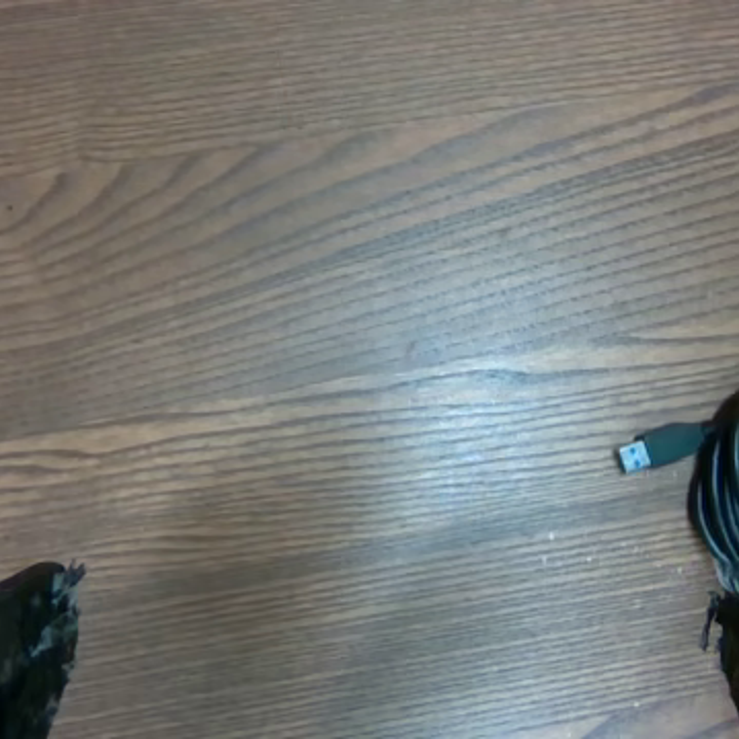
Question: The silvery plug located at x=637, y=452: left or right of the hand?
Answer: Horizontally, the silvery plug located at x=637, y=452 is offset from the gripper to the right.

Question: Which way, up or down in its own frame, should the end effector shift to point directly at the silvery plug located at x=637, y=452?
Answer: For pointing at the silvery plug located at x=637, y=452, the required vertical shift in the tool frame is down.

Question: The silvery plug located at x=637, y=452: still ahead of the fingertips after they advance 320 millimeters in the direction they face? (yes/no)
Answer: No

